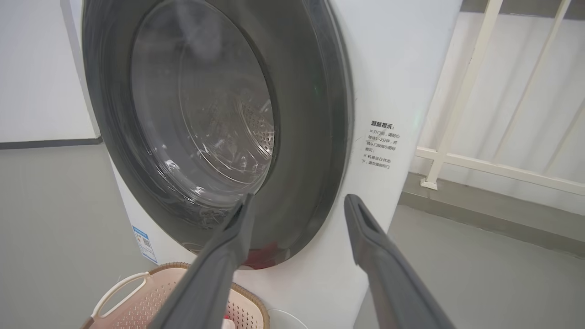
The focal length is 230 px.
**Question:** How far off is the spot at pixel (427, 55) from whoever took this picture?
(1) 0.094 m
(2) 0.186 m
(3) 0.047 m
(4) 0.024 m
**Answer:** 2

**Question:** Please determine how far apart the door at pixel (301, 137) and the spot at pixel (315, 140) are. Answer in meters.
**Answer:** 0.017 m

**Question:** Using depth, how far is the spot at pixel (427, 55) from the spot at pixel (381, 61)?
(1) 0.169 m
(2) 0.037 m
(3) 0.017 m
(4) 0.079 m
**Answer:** 2

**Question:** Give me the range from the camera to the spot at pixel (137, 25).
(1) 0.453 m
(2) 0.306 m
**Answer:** 2

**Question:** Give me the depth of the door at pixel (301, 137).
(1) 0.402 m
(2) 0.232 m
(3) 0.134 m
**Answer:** 2

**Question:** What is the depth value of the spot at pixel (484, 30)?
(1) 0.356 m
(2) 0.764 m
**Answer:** 2

